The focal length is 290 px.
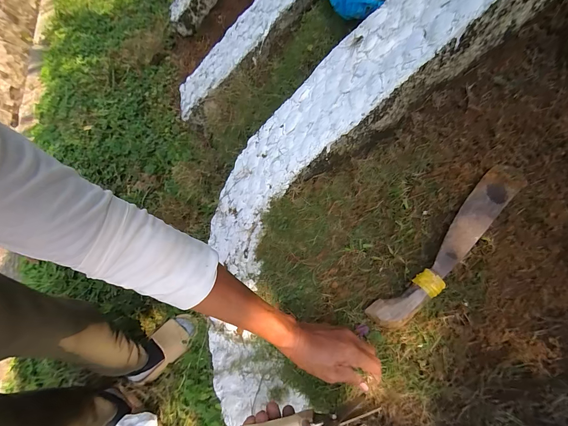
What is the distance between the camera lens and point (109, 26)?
1962 mm

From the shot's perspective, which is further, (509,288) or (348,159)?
(348,159)

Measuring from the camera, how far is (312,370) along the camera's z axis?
36.0 cm

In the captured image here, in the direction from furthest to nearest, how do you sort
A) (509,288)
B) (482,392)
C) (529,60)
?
1. (529,60)
2. (509,288)
3. (482,392)

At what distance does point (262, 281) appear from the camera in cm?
51.2

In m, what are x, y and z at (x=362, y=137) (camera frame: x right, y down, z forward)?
(0.145, -0.139, 0.526)

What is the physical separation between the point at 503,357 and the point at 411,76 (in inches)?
16.34

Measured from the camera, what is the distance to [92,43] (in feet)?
6.172

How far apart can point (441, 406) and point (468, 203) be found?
0.958 ft

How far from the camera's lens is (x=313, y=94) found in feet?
1.818

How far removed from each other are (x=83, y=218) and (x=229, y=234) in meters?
0.379

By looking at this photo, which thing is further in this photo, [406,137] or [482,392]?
[406,137]

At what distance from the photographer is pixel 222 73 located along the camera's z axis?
2.733 feet

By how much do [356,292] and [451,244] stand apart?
0.525 ft

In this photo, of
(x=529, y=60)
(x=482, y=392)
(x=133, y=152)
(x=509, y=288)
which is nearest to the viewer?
(x=482, y=392)

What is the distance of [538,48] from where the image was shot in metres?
0.465

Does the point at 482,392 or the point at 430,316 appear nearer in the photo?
the point at 482,392

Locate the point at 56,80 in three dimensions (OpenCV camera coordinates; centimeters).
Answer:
(-140.4, -81.4, 176.5)

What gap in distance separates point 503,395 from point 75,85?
215.7 centimetres

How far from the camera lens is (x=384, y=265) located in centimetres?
47.0

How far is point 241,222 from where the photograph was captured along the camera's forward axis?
0.582 m

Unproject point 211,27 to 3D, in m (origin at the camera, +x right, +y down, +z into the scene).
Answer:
(-0.312, -0.798, 1.235)

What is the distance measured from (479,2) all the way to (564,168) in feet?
0.923
